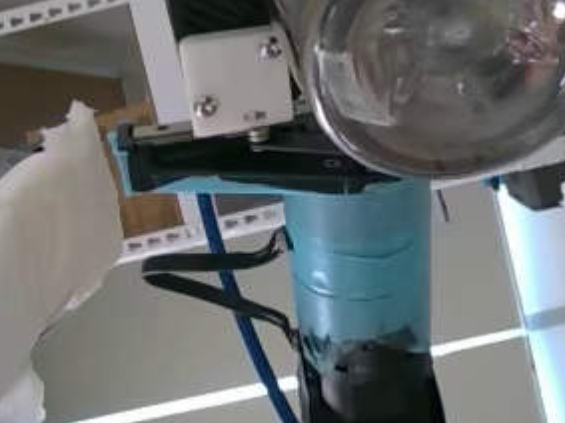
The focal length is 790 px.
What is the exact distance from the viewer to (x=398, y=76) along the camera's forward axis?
0.479 ft

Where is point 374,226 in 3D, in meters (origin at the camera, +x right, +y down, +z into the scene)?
(0.035, 0.006, 0.299)

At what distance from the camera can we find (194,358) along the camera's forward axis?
2.551 metres

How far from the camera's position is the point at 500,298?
7.751 ft

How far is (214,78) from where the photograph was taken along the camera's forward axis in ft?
0.847

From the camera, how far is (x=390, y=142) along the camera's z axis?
15.3cm

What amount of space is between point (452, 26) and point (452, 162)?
2.9cm

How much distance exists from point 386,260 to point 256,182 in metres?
0.063

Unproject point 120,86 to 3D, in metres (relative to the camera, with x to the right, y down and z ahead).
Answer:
(-0.382, -0.303, 1.945)

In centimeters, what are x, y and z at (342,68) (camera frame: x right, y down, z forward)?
(1.1, -2.6, 14.1)

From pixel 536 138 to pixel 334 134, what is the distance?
0.138 ft

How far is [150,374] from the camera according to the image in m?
2.590

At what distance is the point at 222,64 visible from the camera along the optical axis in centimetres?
25.6

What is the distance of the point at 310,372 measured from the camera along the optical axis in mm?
345

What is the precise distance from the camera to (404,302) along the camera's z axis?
31.7cm
